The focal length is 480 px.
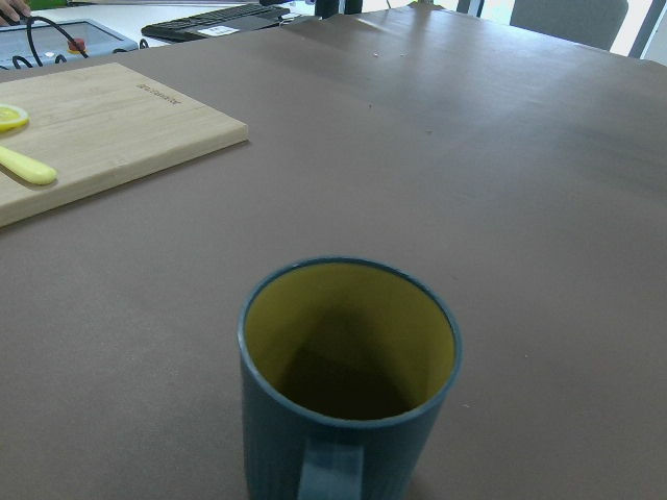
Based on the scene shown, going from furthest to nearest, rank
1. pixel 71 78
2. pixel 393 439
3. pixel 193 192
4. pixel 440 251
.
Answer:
pixel 71 78 > pixel 193 192 > pixel 440 251 > pixel 393 439

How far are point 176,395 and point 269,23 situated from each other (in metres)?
1.03

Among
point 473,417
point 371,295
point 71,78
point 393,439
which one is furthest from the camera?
point 71,78

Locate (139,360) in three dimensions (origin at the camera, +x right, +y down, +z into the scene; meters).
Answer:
(-0.109, 0.060, 0.270)

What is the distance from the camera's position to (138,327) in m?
0.29

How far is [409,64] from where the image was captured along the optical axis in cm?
81.9

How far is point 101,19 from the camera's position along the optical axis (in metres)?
1.20

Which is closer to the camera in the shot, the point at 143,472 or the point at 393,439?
the point at 393,439

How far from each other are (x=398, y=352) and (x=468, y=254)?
0.20 meters

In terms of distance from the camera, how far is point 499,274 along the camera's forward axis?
0.37 meters

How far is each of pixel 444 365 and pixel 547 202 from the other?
1.152 feet

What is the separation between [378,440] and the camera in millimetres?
151

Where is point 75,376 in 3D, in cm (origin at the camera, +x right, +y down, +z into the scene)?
(-13.7, 6.6, 25.7)

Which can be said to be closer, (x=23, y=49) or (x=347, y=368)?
(x=347, y=368)

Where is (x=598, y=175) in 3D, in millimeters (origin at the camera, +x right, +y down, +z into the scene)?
(297, -87, 543)

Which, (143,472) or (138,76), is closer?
(143,472)

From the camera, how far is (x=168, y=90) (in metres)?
0.55

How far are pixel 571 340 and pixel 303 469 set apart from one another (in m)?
0.25

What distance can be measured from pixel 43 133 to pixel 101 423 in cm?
30.8

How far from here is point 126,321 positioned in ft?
0.96

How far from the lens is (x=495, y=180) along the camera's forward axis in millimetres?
503

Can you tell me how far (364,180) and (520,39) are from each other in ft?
2.77

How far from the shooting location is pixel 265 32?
868 millimetres
